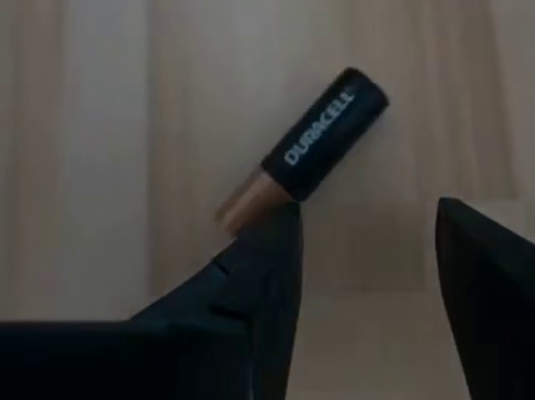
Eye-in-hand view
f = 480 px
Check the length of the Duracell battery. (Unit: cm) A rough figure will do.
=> I'd guess 5 centimeters.
